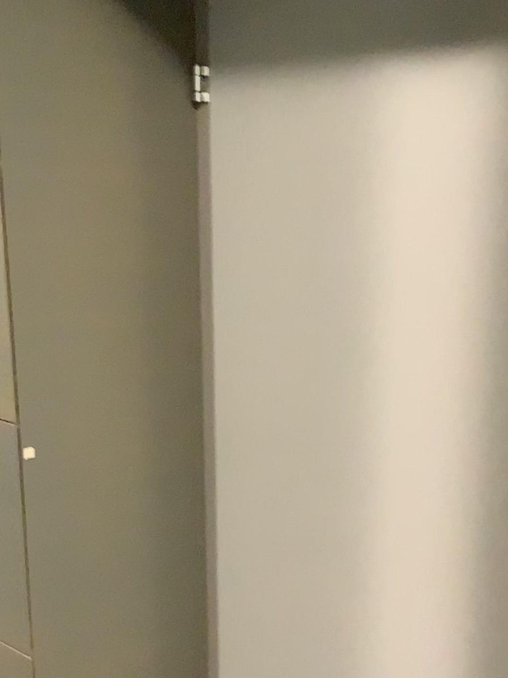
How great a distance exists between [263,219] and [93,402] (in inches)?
20.8

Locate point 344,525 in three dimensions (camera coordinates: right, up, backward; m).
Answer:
(0.19, -0.40, -1.92)

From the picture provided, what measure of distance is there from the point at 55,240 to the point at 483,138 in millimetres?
838

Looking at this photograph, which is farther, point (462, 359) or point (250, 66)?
point (250, 66)

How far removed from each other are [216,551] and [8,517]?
0.55 metres

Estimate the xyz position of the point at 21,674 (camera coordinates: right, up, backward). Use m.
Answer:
(-0.50, -0.72, -1.93)

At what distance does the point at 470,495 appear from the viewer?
5.65 ft

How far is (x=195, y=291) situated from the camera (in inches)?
81.0

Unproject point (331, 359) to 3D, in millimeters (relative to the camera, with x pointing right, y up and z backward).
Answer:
(160, -44, -1878)

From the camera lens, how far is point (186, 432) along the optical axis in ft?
6.90

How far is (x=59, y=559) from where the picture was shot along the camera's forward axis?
1913 millimetres

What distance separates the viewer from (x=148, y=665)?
2.13 metres

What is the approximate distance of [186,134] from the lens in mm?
1973

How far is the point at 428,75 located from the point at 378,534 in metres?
0.91

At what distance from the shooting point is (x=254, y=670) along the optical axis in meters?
2.17

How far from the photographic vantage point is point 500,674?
1.75 metres

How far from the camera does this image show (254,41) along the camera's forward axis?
6.14 ft

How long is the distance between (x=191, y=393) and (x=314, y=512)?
40 cm

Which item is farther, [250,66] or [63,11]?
[250,66]

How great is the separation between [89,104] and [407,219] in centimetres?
66
